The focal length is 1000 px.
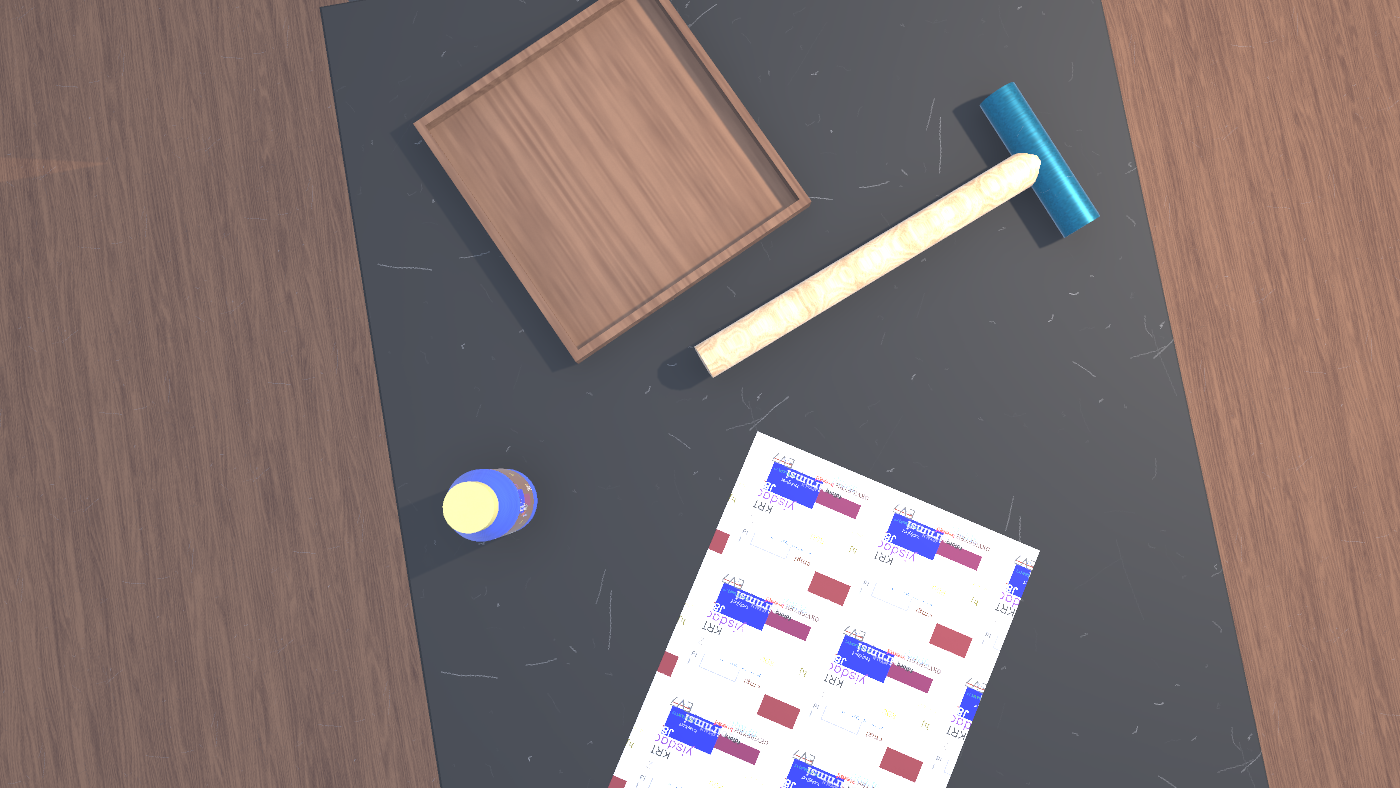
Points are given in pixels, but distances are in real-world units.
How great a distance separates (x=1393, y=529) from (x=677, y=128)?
3.921 ft

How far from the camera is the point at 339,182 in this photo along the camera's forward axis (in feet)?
4.52

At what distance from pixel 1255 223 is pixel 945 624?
0.99m

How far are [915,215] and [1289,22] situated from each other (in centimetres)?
105.0

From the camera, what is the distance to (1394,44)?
1388 millimetres

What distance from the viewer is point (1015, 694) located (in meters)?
0.68

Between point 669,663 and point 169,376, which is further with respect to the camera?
point 169,376

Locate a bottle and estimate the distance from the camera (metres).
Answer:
(489, 503), 0.582 metres

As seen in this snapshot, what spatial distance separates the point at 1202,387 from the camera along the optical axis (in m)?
1.35

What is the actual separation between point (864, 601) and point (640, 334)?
240 mm

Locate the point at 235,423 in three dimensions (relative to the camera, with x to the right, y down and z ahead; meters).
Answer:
(-0.628, 0.040, 1.354)

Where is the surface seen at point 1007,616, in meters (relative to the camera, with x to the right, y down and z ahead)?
(0.210, 0.152, 0.684)

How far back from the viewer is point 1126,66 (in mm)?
1386

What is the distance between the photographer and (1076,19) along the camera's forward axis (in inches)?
28.13

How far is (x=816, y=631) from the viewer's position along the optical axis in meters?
0.68

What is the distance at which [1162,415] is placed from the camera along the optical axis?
69.4cm
